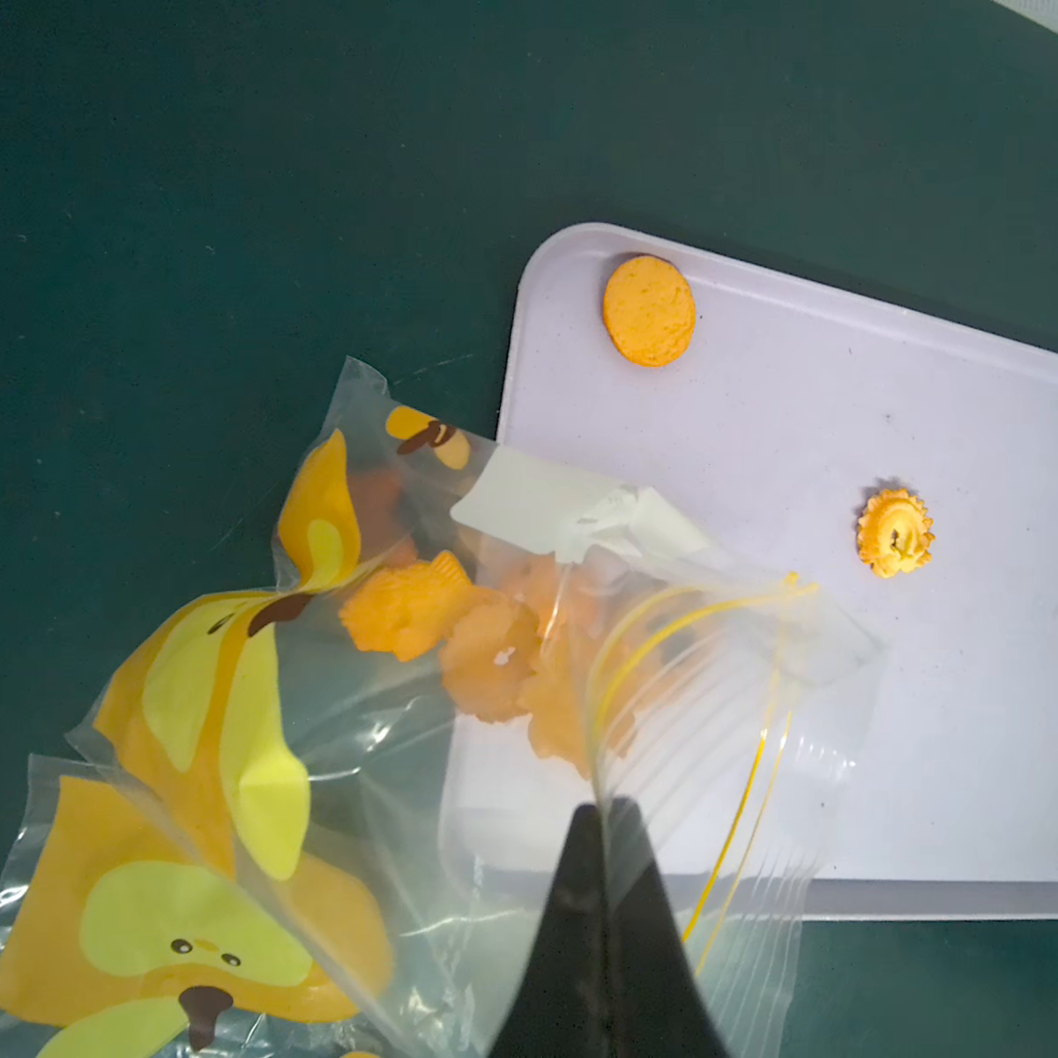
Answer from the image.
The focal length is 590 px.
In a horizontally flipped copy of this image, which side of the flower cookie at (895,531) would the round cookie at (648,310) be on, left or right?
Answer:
right
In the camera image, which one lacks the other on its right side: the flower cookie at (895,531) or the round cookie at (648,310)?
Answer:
the flower cookie
